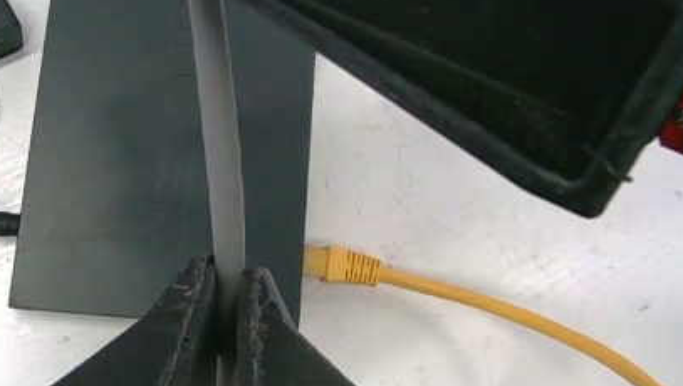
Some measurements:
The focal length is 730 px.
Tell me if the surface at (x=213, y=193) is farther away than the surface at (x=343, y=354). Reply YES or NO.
NO

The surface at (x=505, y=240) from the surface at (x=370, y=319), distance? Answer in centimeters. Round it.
about 7 centimetres

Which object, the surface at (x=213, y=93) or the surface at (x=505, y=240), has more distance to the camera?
the surface at (x=505, y=240)

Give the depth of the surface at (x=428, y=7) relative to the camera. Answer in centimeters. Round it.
about 9 centimetres

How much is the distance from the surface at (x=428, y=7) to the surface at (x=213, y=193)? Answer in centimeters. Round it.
about 6 centimetres

